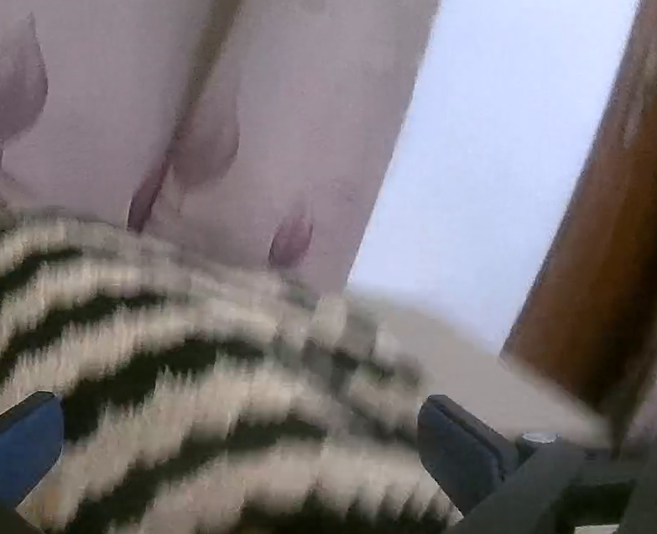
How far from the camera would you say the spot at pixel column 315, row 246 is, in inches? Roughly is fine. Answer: Approx. 24 inches
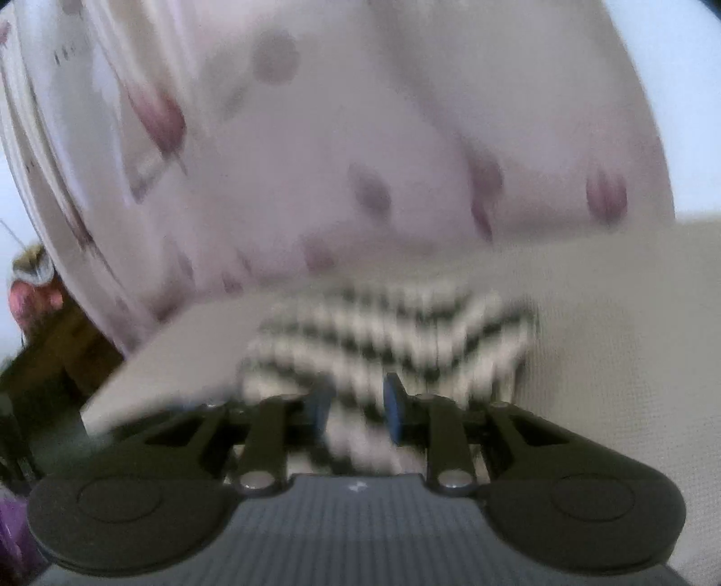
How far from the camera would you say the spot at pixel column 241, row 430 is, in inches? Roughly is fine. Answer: Approx. 3 inches
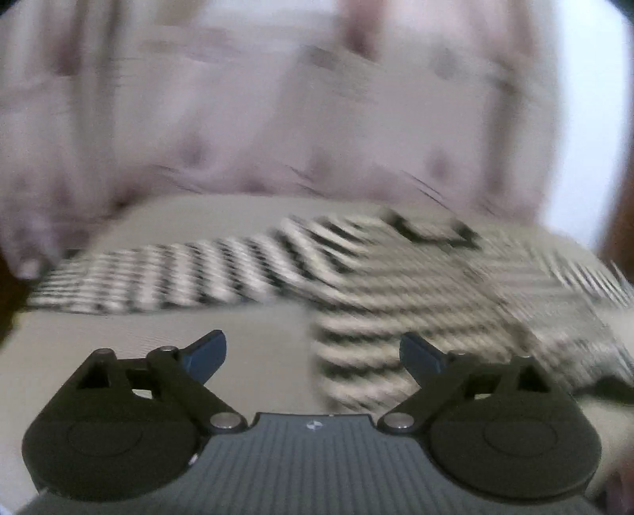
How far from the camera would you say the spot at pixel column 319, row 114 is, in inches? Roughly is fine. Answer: Approx. 20 inches
